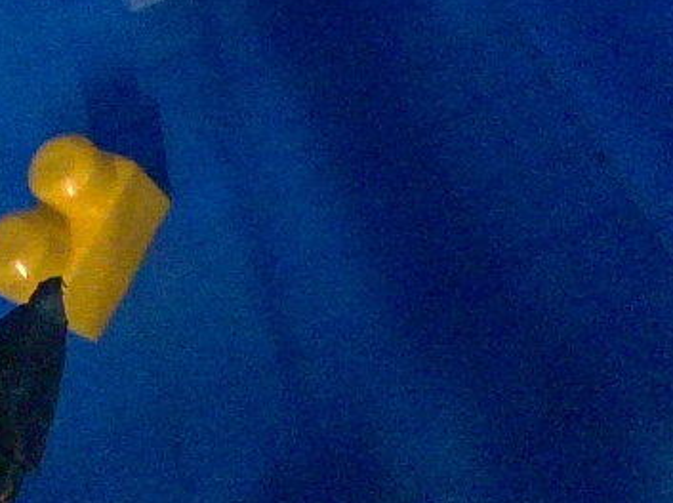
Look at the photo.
[request] Compute the lateral displacement of the yellow block seen at [73, 235] from the center of the fingertips. (Unit: meters)
[reply] 0.092 m left, more or less.
[request] Along the gripper's axis, how far is the yellow block seen at [73, 235] ahead of the jaws, in meters?
[reply] Still 0.154 m.
